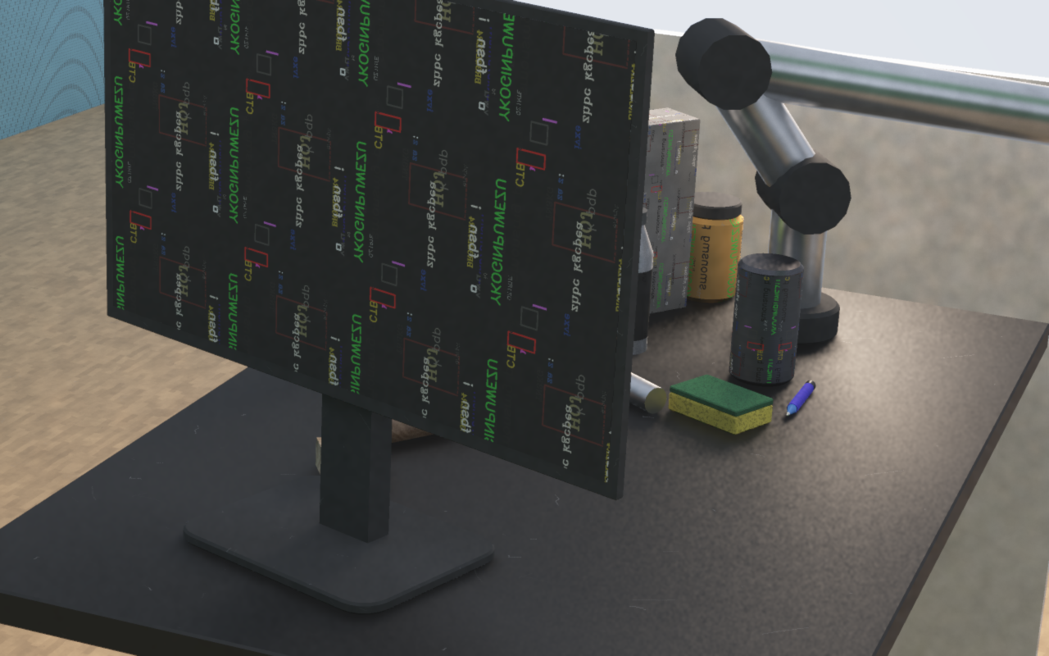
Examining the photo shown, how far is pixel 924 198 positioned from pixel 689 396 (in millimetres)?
715

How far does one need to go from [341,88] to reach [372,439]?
0.938 feet

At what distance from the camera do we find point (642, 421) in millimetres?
2168

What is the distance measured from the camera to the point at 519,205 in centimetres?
165.1

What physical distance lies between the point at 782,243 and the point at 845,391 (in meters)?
0.197

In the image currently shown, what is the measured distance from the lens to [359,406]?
1.807m

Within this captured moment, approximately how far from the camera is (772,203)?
2.375 m

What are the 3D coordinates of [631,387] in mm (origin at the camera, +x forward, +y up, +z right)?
(2195, -58, 104)

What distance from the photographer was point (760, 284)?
2239 millimetres

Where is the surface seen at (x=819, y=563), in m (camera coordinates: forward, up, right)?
(1.880, -0.195, 0.245)

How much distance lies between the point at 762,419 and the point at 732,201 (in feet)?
1.344

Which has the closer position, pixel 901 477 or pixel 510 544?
pixel 510 544

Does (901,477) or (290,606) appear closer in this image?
(290,606)

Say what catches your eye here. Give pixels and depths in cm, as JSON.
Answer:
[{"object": "jar", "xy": [715, 247], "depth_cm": 249.3}, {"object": "pen", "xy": [801, 397], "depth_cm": 222.2}]

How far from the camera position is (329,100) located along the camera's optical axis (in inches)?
68.93

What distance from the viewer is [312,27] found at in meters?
1.745

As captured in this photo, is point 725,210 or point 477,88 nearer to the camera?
point 477,88

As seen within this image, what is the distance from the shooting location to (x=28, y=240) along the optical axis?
5690 mm
